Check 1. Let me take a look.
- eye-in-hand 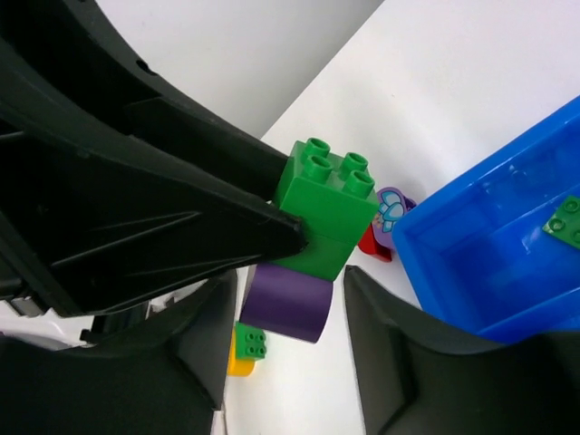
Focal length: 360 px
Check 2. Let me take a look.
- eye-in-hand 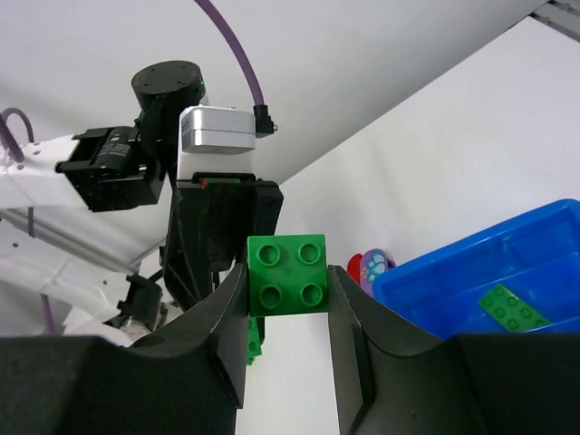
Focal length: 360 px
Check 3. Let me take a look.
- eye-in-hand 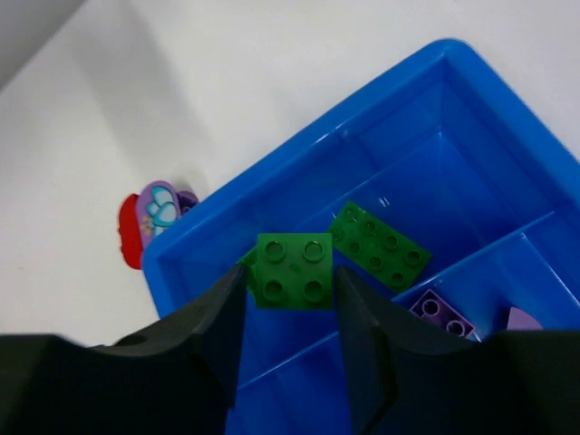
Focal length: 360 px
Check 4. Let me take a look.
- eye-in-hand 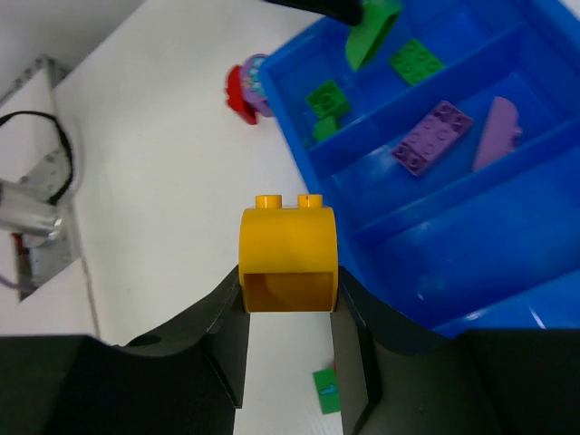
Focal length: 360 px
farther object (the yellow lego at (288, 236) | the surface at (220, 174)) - The surface at (220, 174).
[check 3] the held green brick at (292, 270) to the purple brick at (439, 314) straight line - 10.0cm.
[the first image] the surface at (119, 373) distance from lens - 4.7cm.
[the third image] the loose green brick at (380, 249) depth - 22.1cm.
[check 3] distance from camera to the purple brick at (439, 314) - 19.5cm.
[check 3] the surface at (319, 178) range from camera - 21.0cm.
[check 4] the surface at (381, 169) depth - 32.6cm.
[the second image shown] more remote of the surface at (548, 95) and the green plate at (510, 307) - The surface at (548, 95).
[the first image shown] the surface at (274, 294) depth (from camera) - 13.2cm.
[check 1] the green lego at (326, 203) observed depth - 12.2cm.
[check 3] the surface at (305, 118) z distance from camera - 27.5cm.
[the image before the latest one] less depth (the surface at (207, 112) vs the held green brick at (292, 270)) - The held green brick at (292, 270).
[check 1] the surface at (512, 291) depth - 27.1cm.
